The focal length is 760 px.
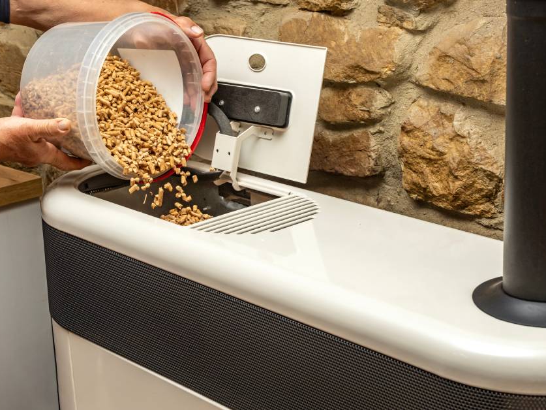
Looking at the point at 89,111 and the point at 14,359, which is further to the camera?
the point at 14,359

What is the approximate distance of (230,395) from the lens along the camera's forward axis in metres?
0.90

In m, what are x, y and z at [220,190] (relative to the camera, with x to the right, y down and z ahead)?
(-0.08, -0.02, 1.21)

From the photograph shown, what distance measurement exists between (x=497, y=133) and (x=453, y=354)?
43cm

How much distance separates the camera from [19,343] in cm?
147

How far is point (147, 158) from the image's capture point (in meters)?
1.08

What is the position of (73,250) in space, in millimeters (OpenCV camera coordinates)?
(-280, 64, 1083)

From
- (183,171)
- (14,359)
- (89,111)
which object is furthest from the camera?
(14,359)

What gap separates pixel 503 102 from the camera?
100 cm

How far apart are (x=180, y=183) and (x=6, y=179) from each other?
15.5 inches

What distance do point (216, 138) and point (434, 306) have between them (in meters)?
0.53

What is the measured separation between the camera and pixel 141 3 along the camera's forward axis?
1.27 metres

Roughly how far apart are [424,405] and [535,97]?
31cm

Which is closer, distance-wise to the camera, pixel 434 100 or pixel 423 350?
pixel 423 350

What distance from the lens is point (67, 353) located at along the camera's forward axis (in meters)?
1.14

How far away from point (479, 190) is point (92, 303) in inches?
22.2

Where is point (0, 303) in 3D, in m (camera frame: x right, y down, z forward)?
(-0.50, 0.18, 1.43)

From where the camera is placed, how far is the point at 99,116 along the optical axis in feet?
3.44

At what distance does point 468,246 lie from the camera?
0.92 m

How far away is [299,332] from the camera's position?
2.66 feet

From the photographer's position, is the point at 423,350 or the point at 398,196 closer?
the point at 423,350

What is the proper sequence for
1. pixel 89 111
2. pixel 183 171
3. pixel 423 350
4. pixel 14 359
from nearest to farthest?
pixel 423 350, pixel 89 111, pixel 183 171, pixel 14 359

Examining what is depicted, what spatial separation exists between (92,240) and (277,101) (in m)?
0.33
